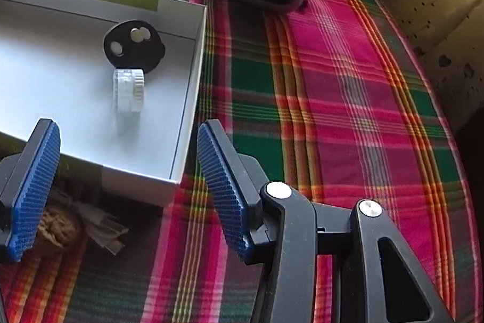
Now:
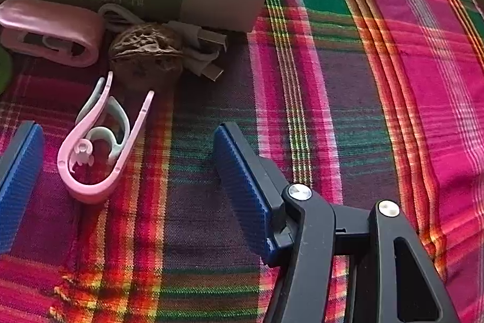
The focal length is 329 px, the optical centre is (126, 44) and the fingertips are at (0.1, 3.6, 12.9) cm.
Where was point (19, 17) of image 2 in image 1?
out of view
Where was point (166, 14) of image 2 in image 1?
[89, 186]
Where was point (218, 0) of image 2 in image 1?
[132, 188]
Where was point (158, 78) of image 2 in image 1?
[66, 246]
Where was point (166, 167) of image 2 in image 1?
[65, 309]
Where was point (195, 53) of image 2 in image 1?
[99, 232]
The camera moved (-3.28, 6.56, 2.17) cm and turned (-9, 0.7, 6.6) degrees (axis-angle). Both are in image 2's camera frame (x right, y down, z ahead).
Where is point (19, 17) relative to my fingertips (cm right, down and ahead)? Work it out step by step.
In image 1: out of view, so can't triangulate
Estimated depth ≈ 13.3 cm
Right of the camera ≈ -4.5 cm
Down from the camera ≈ -1.1 cm
Offset = (right, down, depth) - fingertips = (-4.5, -1.1, 13.3) - (0.1, 3.6, 12.9) = (-4.6, -4.7, 0.4) cm
Would closing now pinch that exact spot? no
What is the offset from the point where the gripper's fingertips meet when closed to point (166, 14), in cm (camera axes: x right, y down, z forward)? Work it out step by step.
In image 1: (89, 186)
Lens distortion: too large to triangulate
Estimated depth ≈ 15.4 cm
Right of the camera = (x - centre x) * depth / focal length = (166 - 126) * 15.4 / 329 = 1.9 cm
Down from the camera = (y - centre y) * depth / focal length = (14 - 44) * 15.4 / 329 = -1.4 cm
Offset = (right, down, depth) - fingertips = (1.9, -1.4, 15.4) - (0.1, 3.6, 12.9) = (1.8, -5.0, 2.5) cm
Would closing now pinch that exact spot? no
